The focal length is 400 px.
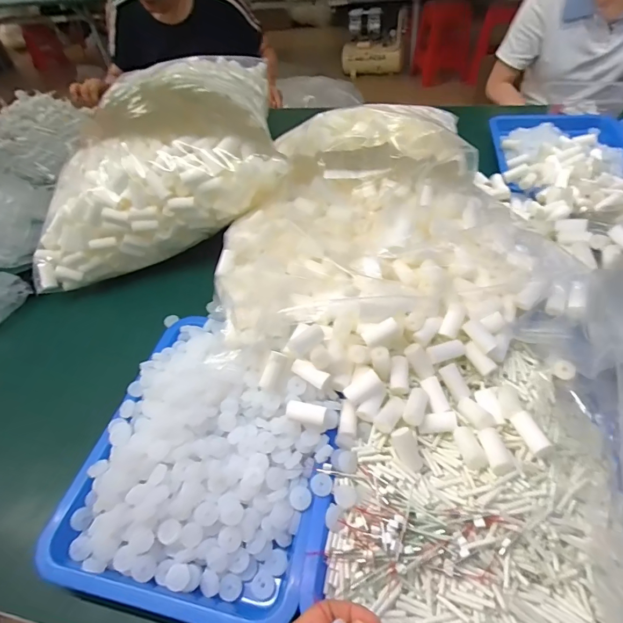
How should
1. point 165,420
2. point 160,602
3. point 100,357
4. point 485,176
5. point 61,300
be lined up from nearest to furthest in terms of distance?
point 160,602 < point 165,420 < point 61,300 < point 485,176 < point 100,357

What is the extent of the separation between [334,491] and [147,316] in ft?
2.035

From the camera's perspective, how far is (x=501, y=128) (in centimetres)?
91.4

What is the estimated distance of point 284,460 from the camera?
416 millimetres

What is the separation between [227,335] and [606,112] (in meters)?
1.010

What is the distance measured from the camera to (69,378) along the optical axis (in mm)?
929

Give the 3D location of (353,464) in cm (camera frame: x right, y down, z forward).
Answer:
(4.3, 15.4, 40.2)

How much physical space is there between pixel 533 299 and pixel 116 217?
60.1 centimetres

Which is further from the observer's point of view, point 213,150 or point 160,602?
point 213,150

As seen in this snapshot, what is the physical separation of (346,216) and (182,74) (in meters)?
0.433

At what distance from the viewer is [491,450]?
1.247 feet

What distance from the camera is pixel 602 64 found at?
3.322ft

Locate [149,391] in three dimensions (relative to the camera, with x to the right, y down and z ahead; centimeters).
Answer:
(-19.7, 9.7, 48.2)

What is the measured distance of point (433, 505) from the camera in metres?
0.368

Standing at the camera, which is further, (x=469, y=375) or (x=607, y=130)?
(x=607, y=130)

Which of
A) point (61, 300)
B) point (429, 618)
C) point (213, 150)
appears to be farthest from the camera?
point (61, 300)

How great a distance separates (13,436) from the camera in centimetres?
85.5

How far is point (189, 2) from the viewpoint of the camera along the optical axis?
1205 mm

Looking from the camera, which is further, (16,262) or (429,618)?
(16,262)

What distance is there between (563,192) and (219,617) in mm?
744

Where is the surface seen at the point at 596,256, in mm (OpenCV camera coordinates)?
(375, -72, 523)

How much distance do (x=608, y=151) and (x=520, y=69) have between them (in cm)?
50.0

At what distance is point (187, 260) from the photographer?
2.561 ft
